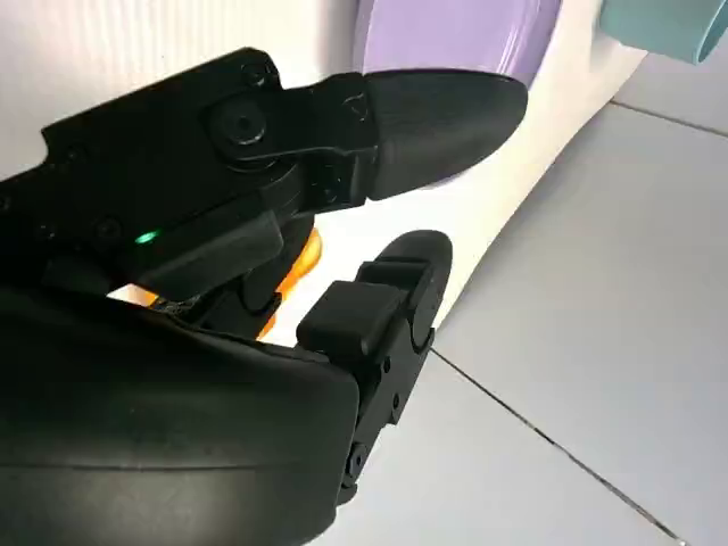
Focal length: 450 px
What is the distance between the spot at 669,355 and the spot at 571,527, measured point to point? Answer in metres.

Around 0.228 metres.

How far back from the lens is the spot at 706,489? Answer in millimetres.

Around 461 millimetres.

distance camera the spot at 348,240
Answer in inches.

Around 14.3 inches.

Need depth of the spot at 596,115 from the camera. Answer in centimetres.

Around 66.1 centimetres.

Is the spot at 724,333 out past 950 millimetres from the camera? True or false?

False.

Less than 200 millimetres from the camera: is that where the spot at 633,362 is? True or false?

False.

